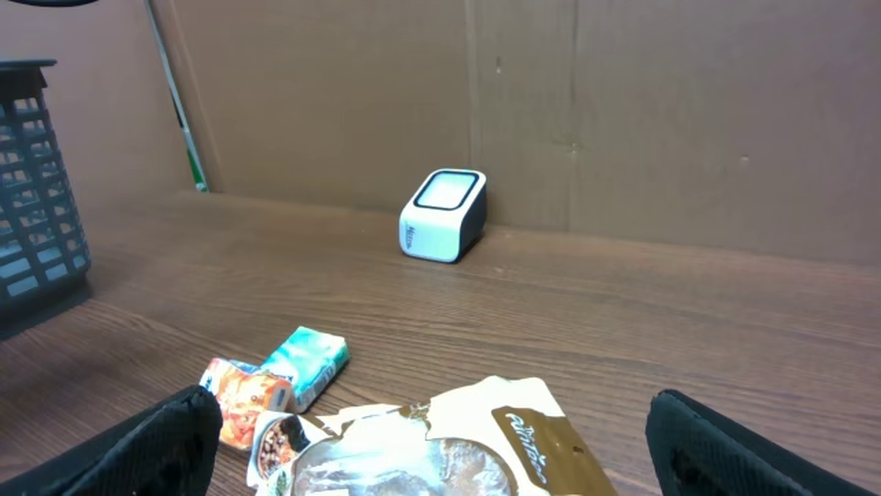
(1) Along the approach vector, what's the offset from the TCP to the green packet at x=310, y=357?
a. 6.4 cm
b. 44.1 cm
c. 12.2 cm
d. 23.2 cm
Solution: d.
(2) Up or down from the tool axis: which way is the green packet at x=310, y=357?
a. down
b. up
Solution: a.
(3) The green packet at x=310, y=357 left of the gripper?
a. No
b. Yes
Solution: b.
